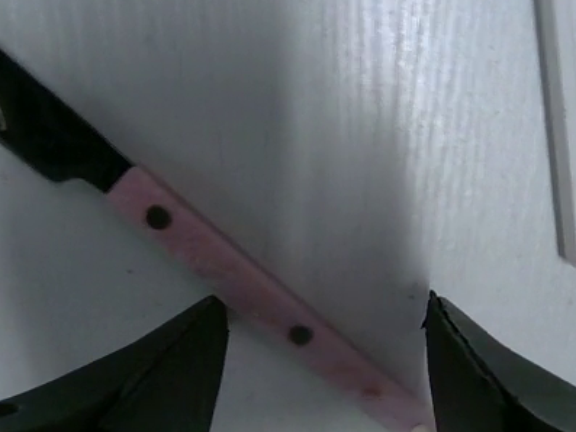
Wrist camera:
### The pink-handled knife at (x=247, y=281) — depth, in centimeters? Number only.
14.6

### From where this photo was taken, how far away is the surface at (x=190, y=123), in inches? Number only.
5.4

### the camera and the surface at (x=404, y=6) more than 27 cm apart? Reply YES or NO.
NO

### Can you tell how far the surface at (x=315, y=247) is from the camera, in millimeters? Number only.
147

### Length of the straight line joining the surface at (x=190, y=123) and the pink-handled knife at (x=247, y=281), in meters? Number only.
0.041

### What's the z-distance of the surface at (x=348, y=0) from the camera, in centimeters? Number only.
13.1

